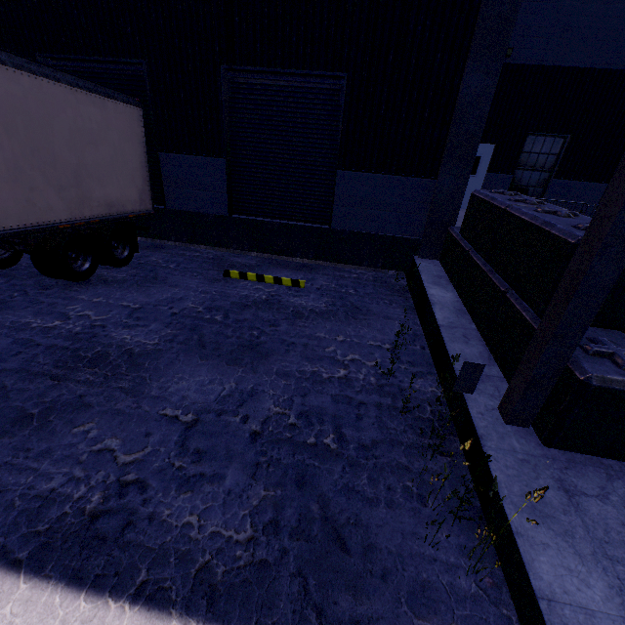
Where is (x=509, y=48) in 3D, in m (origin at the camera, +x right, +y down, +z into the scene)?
(6.74, -9.05, 10.70)

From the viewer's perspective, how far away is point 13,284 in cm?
668

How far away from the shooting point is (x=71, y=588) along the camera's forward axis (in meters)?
2.23

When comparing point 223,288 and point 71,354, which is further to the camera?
point 223,288

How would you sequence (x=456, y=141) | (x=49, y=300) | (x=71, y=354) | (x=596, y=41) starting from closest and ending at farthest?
(x=71, y=354) < (x=49, y=300) < (x=456, y=141) < (x=596, y=41)

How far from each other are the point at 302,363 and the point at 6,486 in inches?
137

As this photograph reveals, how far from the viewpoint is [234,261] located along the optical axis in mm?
9586

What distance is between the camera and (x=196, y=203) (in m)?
9.10

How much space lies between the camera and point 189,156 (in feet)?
28.0

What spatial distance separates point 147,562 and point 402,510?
7.21 feet

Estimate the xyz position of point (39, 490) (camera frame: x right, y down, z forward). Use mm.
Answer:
(-2468, 1612, 2826)

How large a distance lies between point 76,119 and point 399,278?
856 centimetres

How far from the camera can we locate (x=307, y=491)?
3.04m

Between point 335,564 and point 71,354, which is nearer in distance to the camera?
point 335,564

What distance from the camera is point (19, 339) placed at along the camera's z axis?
4902 millimetres

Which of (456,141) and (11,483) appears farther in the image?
(456,141)

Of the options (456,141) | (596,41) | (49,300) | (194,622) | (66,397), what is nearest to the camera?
(194,622)

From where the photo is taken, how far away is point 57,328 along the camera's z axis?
528cm

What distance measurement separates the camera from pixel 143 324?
222 inches

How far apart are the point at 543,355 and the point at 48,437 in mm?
5164

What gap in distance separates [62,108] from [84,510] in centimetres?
713

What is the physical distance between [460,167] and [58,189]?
8.68 meters

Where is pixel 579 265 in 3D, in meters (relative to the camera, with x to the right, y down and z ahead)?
(2.33, -0.41, 2.72)
